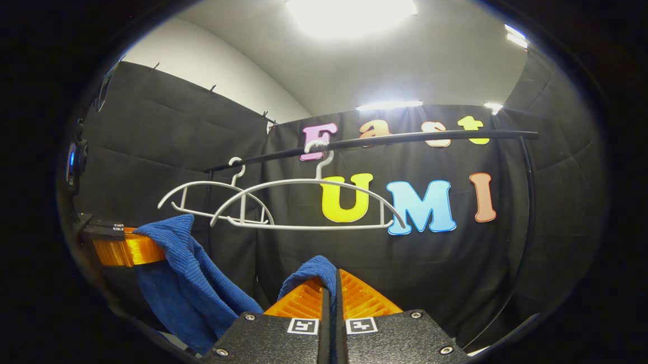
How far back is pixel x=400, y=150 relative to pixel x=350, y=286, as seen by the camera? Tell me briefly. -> How much farther pixel x=400, y=150 is than pixel x=350, y=286 from the camera: 870 mm.
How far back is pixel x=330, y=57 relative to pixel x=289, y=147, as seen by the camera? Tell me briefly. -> How much farther pixel x=330, y=57 is than pixel x=289, y=147 from the camera: 505 mm.
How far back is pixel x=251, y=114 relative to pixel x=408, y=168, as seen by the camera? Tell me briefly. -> How much farther pixel x=251, y=114 is than pixel x=408, y=168 from the camera: 386 mm.
